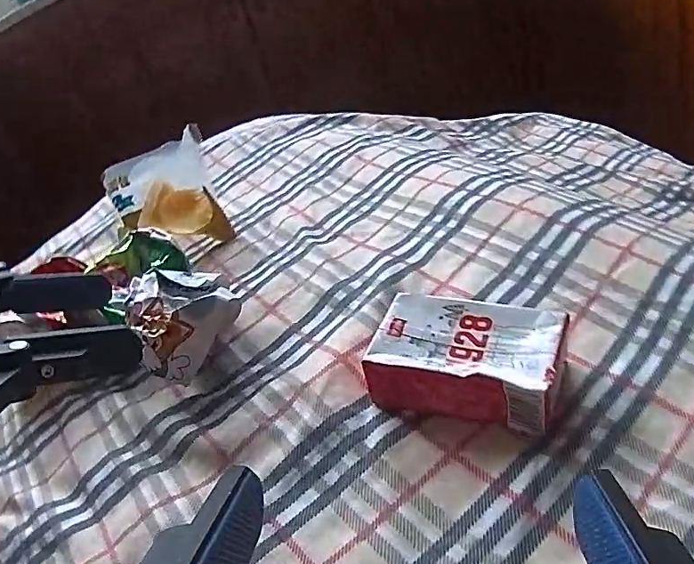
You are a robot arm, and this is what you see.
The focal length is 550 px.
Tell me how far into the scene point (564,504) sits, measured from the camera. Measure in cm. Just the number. 18.8
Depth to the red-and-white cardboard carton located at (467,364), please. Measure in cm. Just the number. 22.3
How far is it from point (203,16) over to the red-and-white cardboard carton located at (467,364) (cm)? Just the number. 113.9
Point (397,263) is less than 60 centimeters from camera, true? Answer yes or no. Yes.
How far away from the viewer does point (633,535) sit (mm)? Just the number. 81
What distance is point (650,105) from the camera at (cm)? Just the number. 96.1
